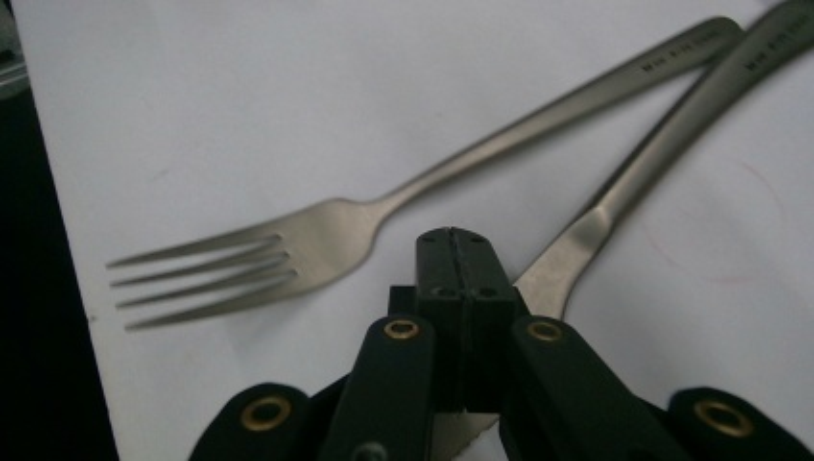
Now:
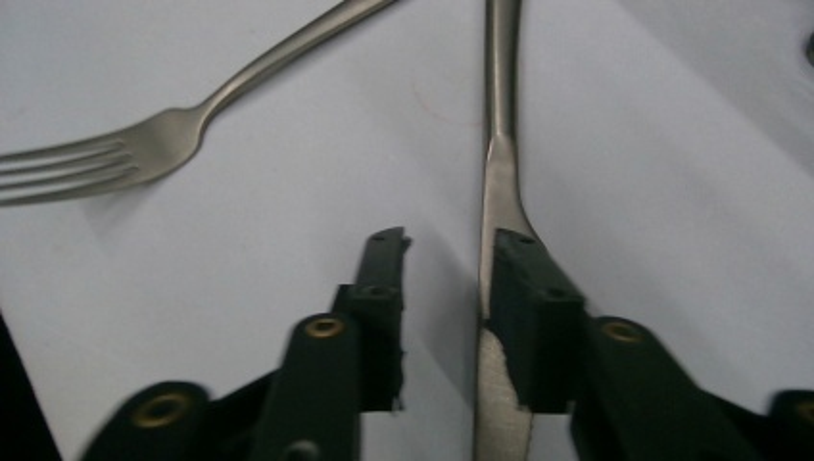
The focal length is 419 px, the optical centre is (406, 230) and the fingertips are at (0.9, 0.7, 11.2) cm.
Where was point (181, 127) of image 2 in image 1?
[349, 225]
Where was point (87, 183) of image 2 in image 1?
[238, 293]
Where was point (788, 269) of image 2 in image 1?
out of view
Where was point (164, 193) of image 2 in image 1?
[319, 308]
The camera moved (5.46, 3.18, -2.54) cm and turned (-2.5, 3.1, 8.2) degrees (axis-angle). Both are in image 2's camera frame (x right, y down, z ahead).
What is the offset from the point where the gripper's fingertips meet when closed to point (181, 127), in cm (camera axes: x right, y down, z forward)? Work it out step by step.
Match in image 1: (349, 225)
Lens distortion: small
Without the rotation = (349, 225) rotated by (2.5, -3.1, -8.2) degrees = (324, 217)
Parallax in x = 324 − 181 = 143 px
Pixels from centre = 324 − 406 = -82 px
Depth = (focal length × move right − pixels from centre × move ahead) / parallax = (419 × 5.46 − (-82) × (-2.54)) / 143 = (2287.74 − 208.28) / 143 = 2079.46 / 143 = 14.5 cm
Right of the camera = (x − centre x) × depth / focal length = (181 − 406) × 14.5 / 419 = -7.8 cm
Down from the camera = (y − centre y) × depth / focal length = (127 − 230) × 14.5 / 419 = -3.6 cm
Offset = (right, down, depth) − fingertips = (-7.8, -3.6, 14.5) − (0.9, 0.7, 11.2) = (-8.7, -4.3, 3.3) cm
Would closing now pinch that exact spot? no
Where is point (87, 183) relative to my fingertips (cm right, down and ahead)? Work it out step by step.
Match in image 1: (238, 293)
Lens distortion: small
Without the rotation = (238, 293) rotated by (2.5, -3.1, -8.2) degrees = (222, 301)
Parallax in x = 222 − 87 = 135 px
Pixels from centre = 222 − 406 = -184 px
Depth = (focal length × move right − pixels from centre × move ahead) / parallax = (419 × 5.46 − (-184) × (-2.54)) / 135 = (2287.74 − 467.36) / 135 = 1820.38 / 135 = 13.5 cm
Right of the camera = (x − centre x) × depth / focal length = (87 − 406) × 13.5 / 419 = -10.3 cm
Down from the camera = (y − centre y) × depth / focal length = (183 − 230) × 13.5 / 419 = -1.5 cm
Offset = (right, down, depth) − fingertips = (-10.3, -1.5, 13.5) − (0.9, 0.7, 11.2) = (-11.2, -2.2, 2.3) cm
Would closing now pinch that exact spot? no
